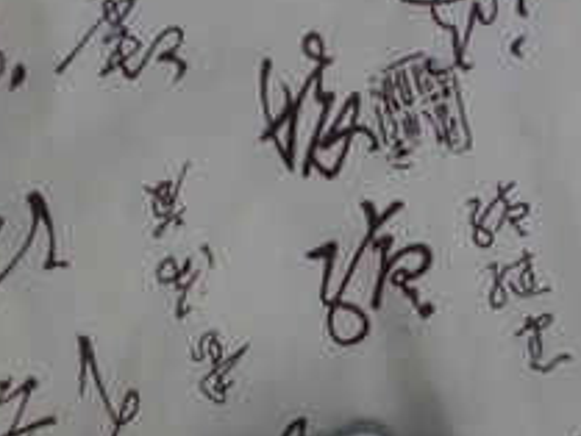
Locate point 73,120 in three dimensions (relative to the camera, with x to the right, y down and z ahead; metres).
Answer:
(-0.065, -0.029, 0.388)

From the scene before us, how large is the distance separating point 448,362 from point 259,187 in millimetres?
79

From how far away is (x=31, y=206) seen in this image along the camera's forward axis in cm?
38.9

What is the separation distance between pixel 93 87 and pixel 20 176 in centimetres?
3.5

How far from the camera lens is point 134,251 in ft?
1.270

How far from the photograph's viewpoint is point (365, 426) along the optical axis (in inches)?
14.64

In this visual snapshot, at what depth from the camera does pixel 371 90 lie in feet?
1.255

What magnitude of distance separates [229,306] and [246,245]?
0.019 m

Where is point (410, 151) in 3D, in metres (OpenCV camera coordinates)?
(0.036, -0.020, 0.378)

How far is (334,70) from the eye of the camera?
0.384 m

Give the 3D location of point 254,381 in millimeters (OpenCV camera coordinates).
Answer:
(-11, 50, 384)

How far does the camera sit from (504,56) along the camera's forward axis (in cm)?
38.1

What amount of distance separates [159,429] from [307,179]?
89 mm

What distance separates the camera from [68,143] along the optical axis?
388 millimetres

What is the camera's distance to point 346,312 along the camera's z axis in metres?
0.382

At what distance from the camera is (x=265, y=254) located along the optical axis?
0.386m

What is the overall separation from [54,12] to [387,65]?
0.335ft

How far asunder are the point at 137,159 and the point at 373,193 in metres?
0.072
